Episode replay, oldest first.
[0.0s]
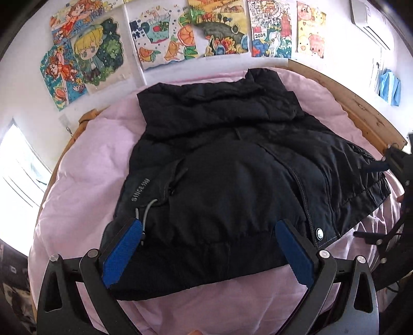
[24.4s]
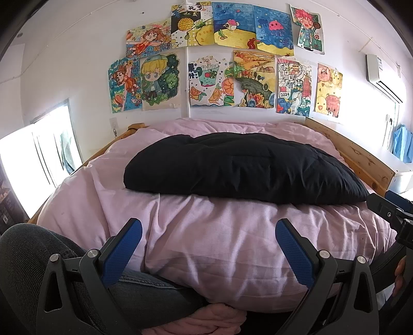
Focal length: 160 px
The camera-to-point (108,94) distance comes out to 83.2 cm.
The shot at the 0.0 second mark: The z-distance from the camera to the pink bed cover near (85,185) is 26.4 cm.
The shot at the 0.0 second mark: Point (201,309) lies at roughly 11.1 cm from the camera.
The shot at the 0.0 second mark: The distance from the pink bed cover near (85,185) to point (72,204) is 5.5 cm.
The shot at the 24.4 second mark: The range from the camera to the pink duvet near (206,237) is 21.0 cm.
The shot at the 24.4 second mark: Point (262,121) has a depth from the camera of 92.7 cm.
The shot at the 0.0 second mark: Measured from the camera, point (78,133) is 52.9 cm away.
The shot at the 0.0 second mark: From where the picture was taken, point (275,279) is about 12.0 cm away.
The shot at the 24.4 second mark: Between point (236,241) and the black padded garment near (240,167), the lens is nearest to point (236,241).
